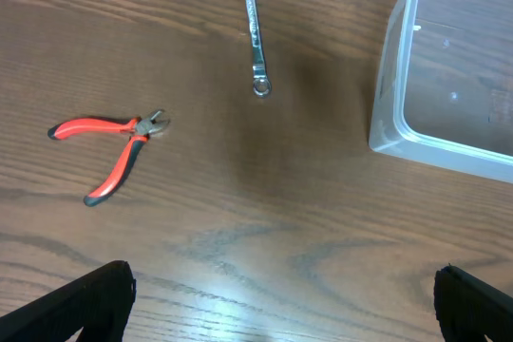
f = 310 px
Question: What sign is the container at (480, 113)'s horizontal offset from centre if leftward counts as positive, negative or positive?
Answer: Negative.

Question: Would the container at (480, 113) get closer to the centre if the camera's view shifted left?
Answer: No.

